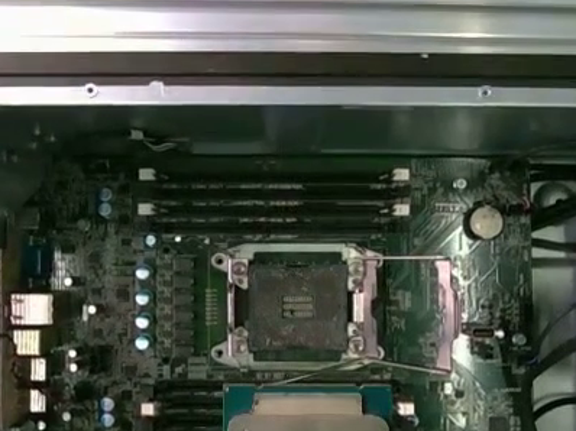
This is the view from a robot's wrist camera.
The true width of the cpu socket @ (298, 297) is 3.3 inches.
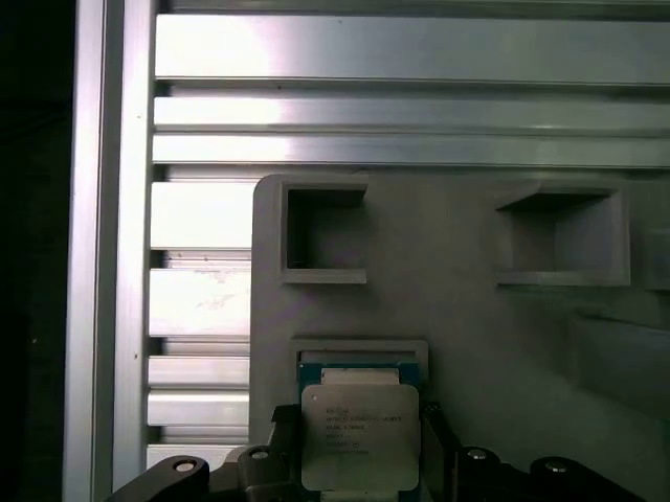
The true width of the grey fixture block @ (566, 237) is 1.9 inches.
